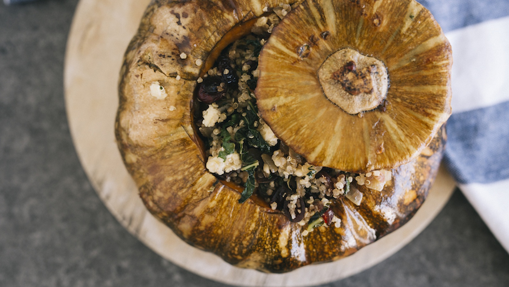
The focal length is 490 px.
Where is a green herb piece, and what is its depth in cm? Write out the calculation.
Location: (248, 187)
Opposite edges: (243, 202), (254, 169)
Apparent size = √((254 − 243)² + (202 − 169)²) = 35 px
Actual size ≈ 2.0 cm
Depth = focal length × actual size / apparent size = 490 × 2.0 / 35 = 28.0 cm
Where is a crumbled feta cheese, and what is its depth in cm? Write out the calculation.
Location: (223, 164)
Opposite edges: (205, 166), (241, 161)
Apparent size = √((241 − 205)² + (166 − 161)²) = 36 px
Actual size ≈ 1.9 cm
Depth = focal length × actual size / apparent size = 490 × 1.9 / 36 = 25.9 cm
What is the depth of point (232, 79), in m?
0.271
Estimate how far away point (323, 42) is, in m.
0.229
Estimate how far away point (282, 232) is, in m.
0.284
